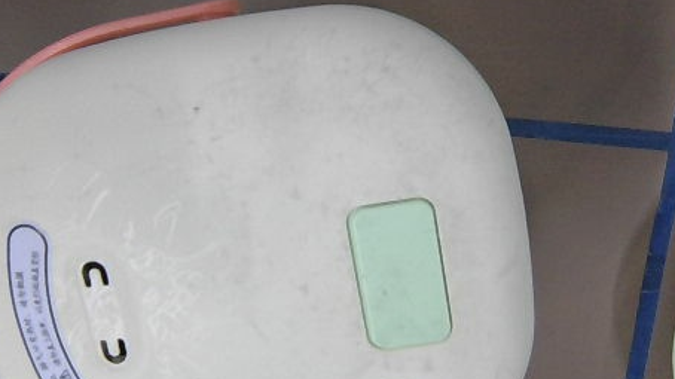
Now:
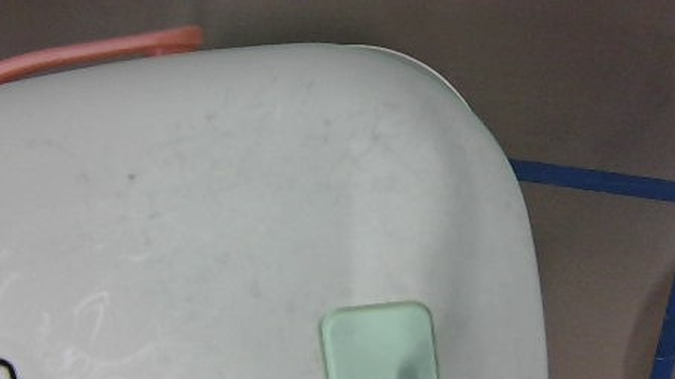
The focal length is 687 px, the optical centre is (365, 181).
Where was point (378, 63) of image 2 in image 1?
[385, 14]
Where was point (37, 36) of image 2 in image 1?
[80, 26]
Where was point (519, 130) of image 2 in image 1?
[511, 91]
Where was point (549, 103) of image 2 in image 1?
[536, 65]
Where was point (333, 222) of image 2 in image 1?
[355, 137]
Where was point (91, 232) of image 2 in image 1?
[165, 154]
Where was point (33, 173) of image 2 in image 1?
[118, 109]
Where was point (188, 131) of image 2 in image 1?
[238, 71]
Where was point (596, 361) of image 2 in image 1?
[589, 297]
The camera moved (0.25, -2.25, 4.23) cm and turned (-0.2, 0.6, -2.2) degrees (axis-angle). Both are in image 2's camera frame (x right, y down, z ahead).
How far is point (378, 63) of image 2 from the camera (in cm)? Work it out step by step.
In image 1: (385, 14)
Lens distortion: small
Corrected for the turn = (385, 14) rotated by (0.2, -0.6, 2.2) degrees = (384, 12)
Disparity in y = 12 - 63 = -51 px
Pixels from centre = 12 - 181 = -169 px
Depth = (focal length * move down - pixels from centre * move ahead) / disparity = (687 * (-2.25) - (-169) * 4.23) / (-51) = (-1545.75 - (-714.87)) / (-51) = -830.88 / (-51) = 16.3 cm
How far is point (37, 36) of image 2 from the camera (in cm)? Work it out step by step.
In image 1: (80, 26)
Lens distortion: small
Corrected for the turn = (80, 26) rotated by (0.2, -0.6, 2.2) degrees = (78, 12)
Disparity in x = 78 - 37 = 41 px
Pixels from centre = 78 - 365 = -287 px
Depth = (focal length * move right - pixels from centre * move ahead) / disparity = (687 * 0.25 - (-287) * 4.23) / 41 = (171.75 - (-1214.01)) / 41 = 1385.76 / 41 = 33.8 cm
